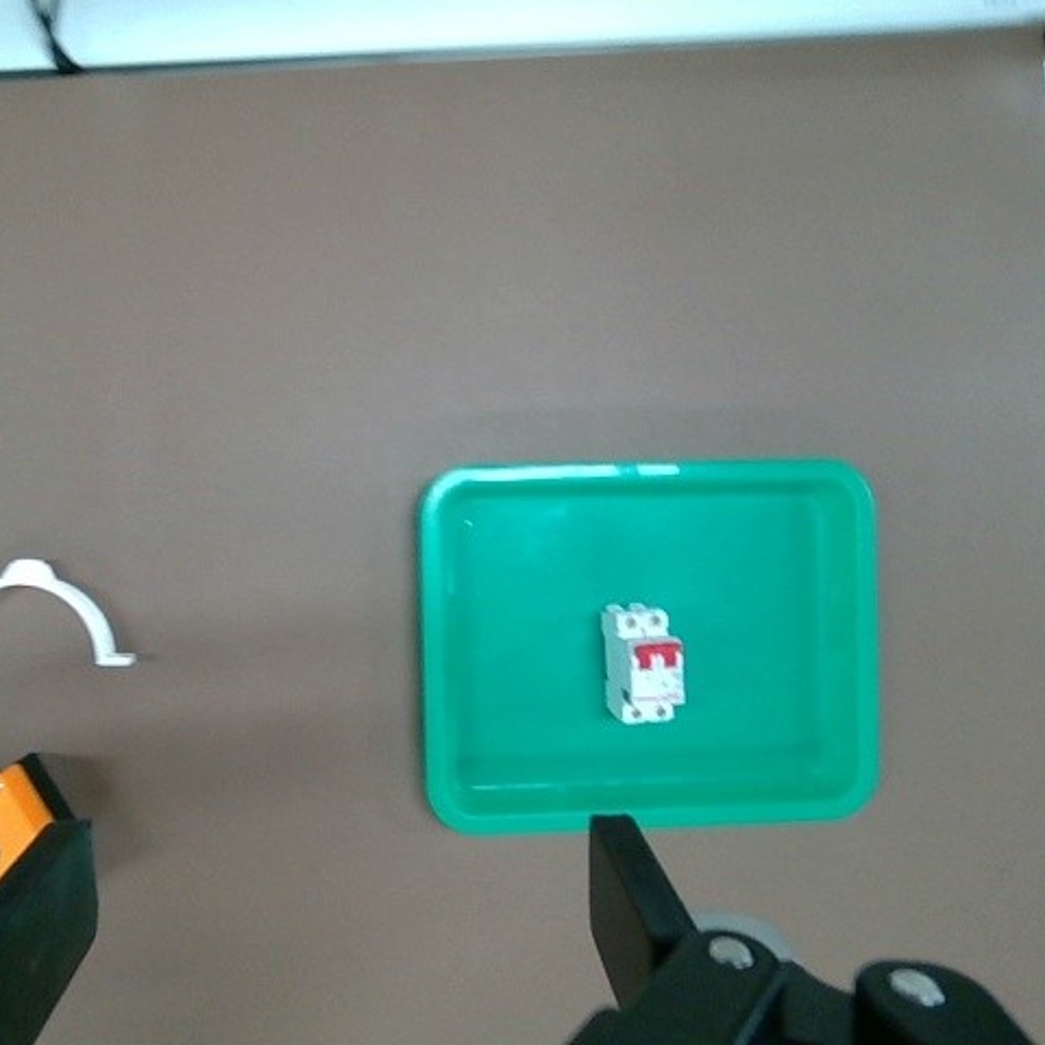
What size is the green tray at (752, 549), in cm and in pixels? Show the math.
Real size ≈ 32.8 cm
Opposite edges: (422, 651), (875, 641)
Apparent size = sqrt((875 - 422)^2 + (651 - 641)^2) = 453 px
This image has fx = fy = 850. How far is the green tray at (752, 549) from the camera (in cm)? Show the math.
Distance from the camera = focal length * real size / apparent size = 850 * 32.8 / 453 = 61.5 cm
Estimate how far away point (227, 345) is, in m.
0.62
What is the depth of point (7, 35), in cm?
60.1
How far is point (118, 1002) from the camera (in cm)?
61.8
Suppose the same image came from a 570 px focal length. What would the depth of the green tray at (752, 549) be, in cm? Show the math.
Distance from the camera = focal length * real size / apparent size = 570 * 32.8 / 453 = 41.3 cm
